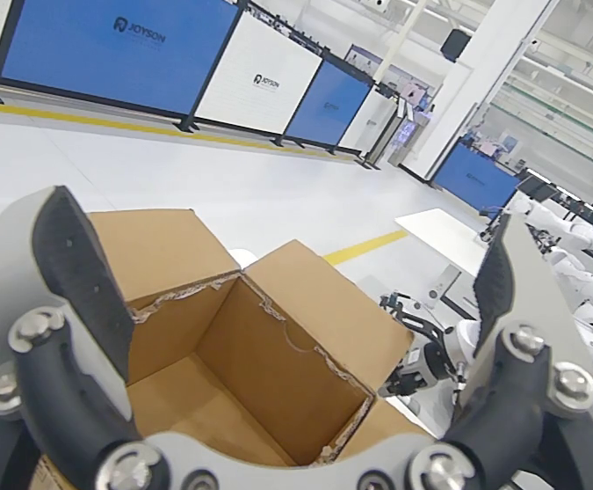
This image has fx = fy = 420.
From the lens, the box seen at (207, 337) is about 0.61 m away.
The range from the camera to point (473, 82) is 6.39 m.
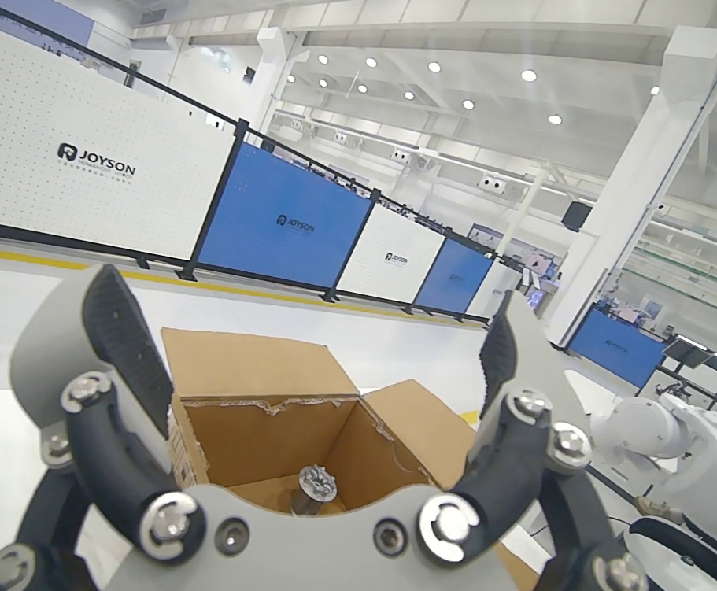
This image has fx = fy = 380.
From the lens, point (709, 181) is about 7.35 m away.
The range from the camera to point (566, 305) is 6.67 m.
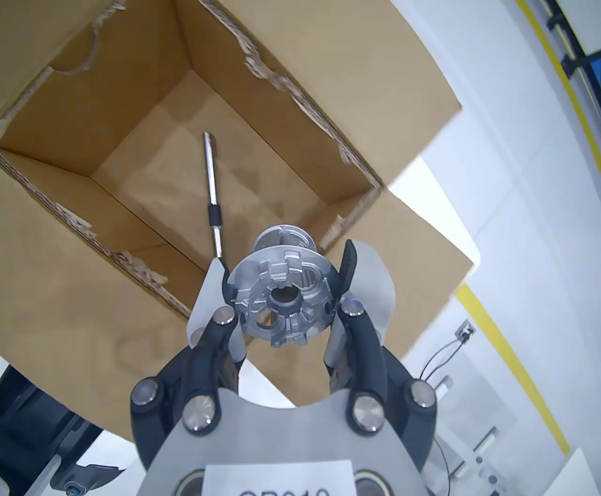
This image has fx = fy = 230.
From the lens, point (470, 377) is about 1.30 m away.
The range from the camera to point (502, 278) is 1.30 m.
